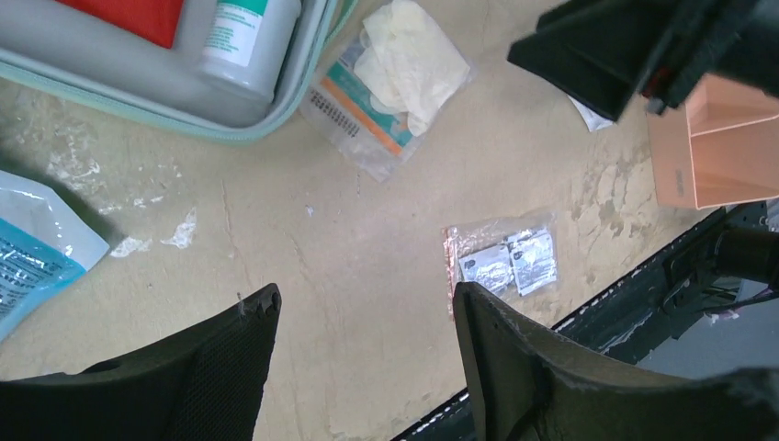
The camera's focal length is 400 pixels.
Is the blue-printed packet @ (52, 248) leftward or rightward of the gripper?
Easy: left.

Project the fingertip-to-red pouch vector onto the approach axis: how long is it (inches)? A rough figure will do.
6 in ahead.

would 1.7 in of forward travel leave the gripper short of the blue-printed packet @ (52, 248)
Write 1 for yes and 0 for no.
1

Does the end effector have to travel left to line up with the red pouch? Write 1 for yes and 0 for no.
1

